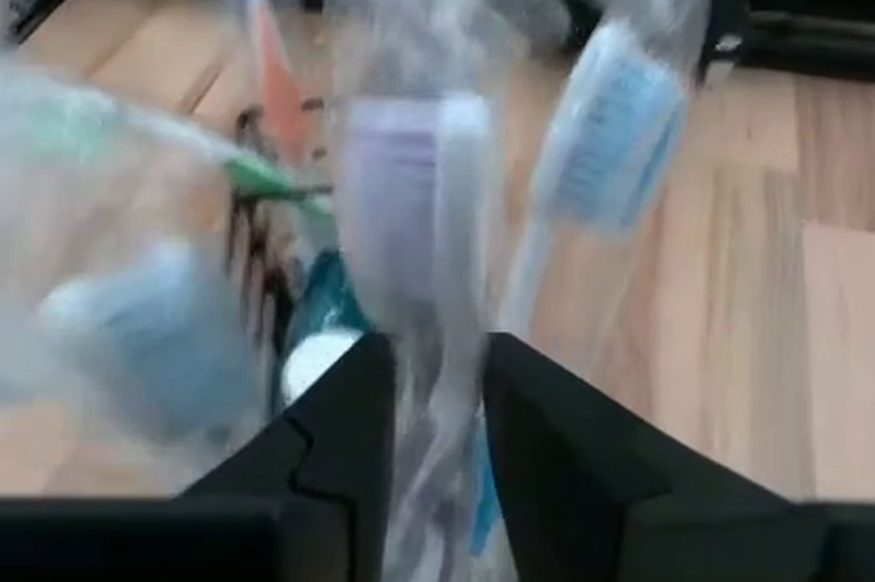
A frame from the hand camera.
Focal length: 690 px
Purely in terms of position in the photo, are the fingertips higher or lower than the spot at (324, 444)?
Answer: higher
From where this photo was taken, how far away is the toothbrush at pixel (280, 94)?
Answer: 21.5 cm
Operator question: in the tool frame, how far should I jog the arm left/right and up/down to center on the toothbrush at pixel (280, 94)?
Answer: 4.0 cm to the left, 2.3 cm up
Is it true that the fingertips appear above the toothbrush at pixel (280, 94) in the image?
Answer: no
